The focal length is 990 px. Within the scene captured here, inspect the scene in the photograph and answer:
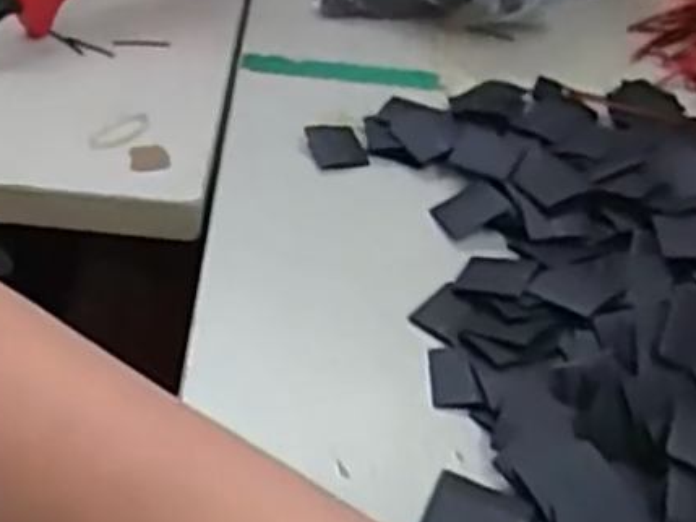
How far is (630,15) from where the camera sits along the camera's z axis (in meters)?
0.646

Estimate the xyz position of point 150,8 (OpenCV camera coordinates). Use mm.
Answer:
(-124, -160, 607)

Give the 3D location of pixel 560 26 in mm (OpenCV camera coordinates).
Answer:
(122, -140, 607)

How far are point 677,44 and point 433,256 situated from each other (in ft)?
0.754

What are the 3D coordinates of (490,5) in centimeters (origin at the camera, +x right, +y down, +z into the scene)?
(8.2, -15.1, 59.7)

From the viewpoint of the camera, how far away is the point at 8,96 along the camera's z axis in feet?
1.717

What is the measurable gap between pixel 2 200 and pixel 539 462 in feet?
0.911

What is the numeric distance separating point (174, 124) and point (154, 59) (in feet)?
0.228

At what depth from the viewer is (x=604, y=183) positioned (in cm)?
48.9

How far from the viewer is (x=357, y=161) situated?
520 mm

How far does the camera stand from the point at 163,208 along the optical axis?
0.480 m

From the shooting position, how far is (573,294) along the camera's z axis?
1.450 feet

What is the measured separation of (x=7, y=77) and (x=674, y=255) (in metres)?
0.355

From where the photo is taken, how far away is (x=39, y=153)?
493mm

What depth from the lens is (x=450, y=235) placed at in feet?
1.605

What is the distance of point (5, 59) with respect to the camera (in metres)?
0.556

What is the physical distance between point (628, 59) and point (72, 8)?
33.2 centimetres

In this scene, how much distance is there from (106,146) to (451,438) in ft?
0.754
